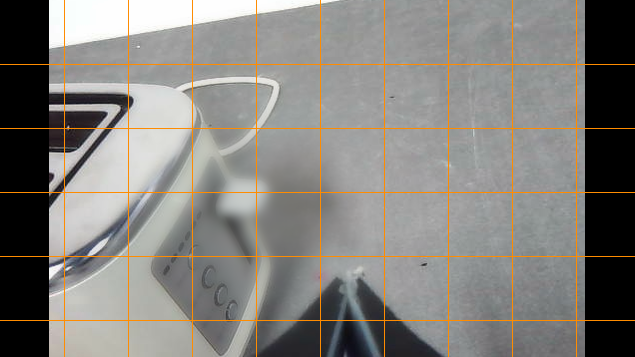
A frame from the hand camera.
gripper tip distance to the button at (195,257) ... 153 millimetres
